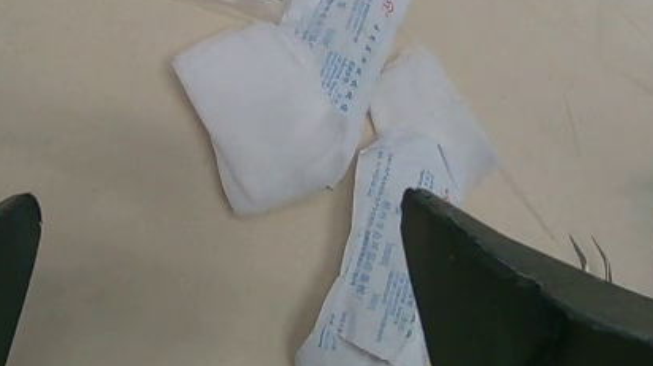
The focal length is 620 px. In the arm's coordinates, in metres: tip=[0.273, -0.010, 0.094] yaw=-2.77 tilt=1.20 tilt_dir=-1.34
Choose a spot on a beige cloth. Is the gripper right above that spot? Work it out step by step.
Beige cloth: at (595, 49)
Spot straight below the gripper: (147, 237)
Offset right in the picture ≈ 0.243 m
Offset up in the picture ≈ 0.111 m
Picture right, in the arm's axes = (cos(yaw), sin(yaw)) = (cos(-2.77), sin(-2.77)) = (-0.932, -0.363)
Picture up, in the arm's axes = (-sin(yaw), cos(yaw)) = (0.363, -0.932)
Move = offset right × picture right + offset up × picture up = 0.243 × (-0.932, -0.363) + 0.111 × (0.363, -0.932) = (-0.186, -0.192) m
New position = tip + move = (0.273, -0.010) + (-0.186, -0.192) = (0.087, -0.202) m
Length of the move = √((-0.186)² + (-0.192)²) = 0.267 m
Lined up (within 0.02 m)? 0.267 ≥ 0.02, so no
